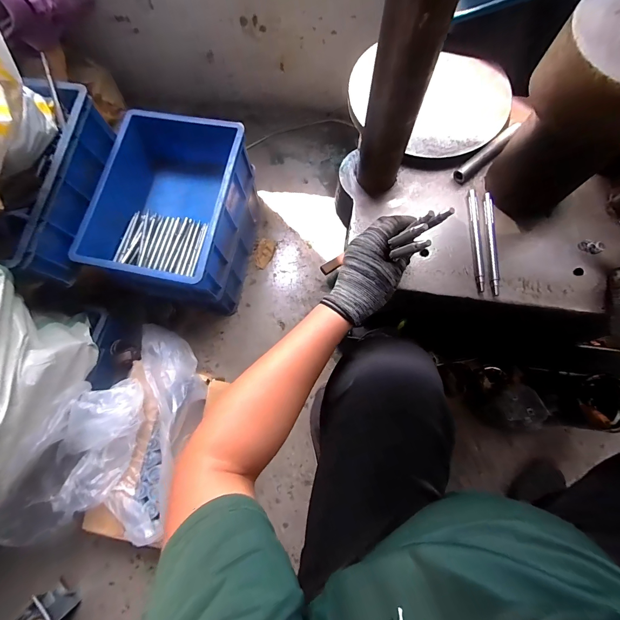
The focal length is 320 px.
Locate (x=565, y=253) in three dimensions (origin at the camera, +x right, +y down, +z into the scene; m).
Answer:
(0.383, -0.085, 0.484)

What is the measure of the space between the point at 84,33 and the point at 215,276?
0.816 metres

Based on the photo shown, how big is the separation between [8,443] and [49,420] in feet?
0.239

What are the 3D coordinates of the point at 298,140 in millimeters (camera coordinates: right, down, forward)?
(-36, -556, 1058)

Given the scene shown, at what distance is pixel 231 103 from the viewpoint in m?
1.056

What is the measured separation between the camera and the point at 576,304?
1.526 ft

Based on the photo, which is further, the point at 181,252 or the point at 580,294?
the point at 181,252

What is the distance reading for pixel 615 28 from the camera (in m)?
0.310

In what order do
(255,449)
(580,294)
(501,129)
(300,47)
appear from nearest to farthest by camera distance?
1. (255,449)
2. (580,294)
3. (501,129)
4. (300,47)

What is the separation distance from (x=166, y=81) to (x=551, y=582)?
138.7 centimetres

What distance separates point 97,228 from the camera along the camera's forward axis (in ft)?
2.389

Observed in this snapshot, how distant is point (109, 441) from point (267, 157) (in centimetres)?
91.1

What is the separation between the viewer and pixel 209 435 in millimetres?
350

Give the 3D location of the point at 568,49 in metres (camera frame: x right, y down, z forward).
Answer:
(0.254, -0.256, 0.317)

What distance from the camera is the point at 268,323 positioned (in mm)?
915

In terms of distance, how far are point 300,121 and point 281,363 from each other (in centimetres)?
97.2

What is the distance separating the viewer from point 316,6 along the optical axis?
812 mm

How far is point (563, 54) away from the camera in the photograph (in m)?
0.325

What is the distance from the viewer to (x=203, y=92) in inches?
41.01

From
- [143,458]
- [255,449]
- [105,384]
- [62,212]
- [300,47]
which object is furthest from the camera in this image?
[300,47]

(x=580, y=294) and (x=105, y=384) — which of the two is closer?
(x=580, y=294)

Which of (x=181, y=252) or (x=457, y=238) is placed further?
(x=181, y=252)

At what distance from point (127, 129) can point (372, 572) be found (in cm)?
93.9
